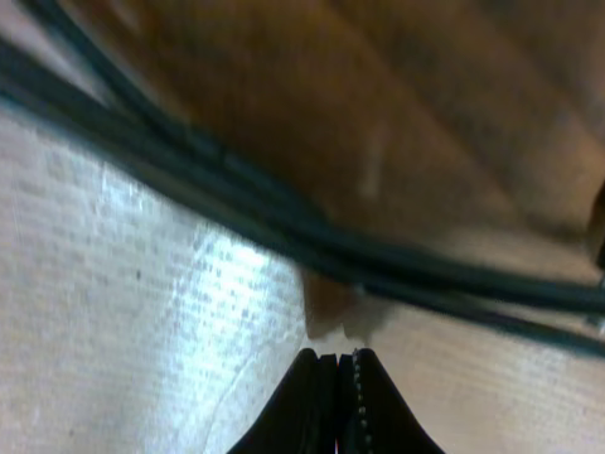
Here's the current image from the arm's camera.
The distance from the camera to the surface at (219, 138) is 7 cm.
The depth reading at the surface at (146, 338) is 10 cm.
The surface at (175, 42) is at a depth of 6 cm.
